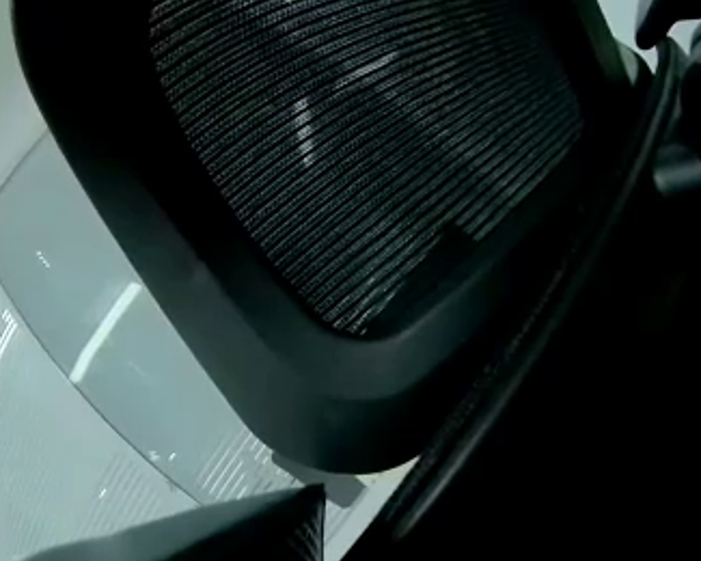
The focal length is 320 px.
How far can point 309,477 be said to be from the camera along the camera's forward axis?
748 millimetres

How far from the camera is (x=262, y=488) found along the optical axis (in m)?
0.758

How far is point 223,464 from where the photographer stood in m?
0.776

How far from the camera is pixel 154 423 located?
802 mm

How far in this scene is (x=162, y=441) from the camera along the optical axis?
2.592 feet

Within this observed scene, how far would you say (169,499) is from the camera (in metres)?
0.748

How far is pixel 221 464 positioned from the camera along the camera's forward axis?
775mm

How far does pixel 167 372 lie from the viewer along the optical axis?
2.749 ft

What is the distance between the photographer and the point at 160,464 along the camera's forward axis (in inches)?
30.43
